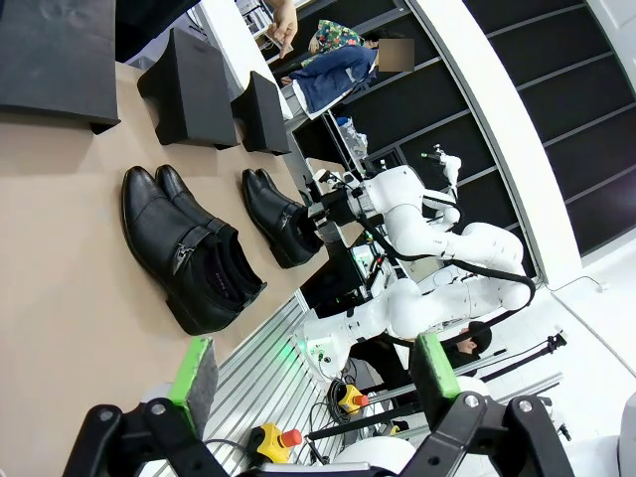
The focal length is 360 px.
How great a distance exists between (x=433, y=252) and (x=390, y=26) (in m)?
4.454

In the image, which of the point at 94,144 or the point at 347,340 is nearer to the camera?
the point at 94,144

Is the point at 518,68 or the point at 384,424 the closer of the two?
the point at 384,424

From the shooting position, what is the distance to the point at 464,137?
13.985 ft

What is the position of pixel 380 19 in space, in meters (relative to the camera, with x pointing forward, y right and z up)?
(4.069, 0.824, 2.964)

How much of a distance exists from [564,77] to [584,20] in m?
0.970

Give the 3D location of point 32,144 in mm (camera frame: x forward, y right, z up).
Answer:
(344, -364, 127)

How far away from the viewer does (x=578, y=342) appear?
109.65 inches

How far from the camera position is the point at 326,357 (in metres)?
1.103

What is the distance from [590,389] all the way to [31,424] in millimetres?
3354

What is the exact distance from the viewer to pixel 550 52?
3396 mm

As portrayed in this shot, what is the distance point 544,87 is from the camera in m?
3.566

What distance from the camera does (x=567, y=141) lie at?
11.999 feet

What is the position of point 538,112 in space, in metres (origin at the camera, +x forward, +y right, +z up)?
(3.684, 2.736, 1.630)

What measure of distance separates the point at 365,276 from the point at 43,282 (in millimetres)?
1943

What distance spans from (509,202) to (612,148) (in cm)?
171.5

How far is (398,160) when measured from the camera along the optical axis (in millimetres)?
4550

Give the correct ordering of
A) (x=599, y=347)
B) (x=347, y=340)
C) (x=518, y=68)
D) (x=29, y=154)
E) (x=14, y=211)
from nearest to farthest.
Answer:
(x=14, y=211), (x=29, y=154), (x=347, y=340), (x=599, y=347), (x=518, y=68)

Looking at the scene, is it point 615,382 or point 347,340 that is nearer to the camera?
point 347,340

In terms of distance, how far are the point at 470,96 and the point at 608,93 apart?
6.571 feet

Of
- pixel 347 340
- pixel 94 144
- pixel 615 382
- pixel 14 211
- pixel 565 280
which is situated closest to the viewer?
pixel 14 211

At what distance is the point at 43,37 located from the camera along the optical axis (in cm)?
29.4

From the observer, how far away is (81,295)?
1.165 ft
